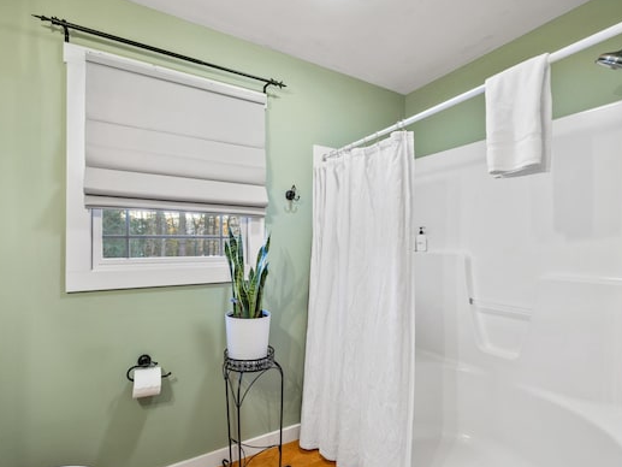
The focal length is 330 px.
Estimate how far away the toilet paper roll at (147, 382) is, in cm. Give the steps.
Edge pixels: (147, 367), (147, 397)
True size ≈ 13.8 cm
Size in pixels = 397 - 367 = 30 px
Distance = focal length × true size / size in pixels = 330 × 13.8 / 30 = 151.8 cm
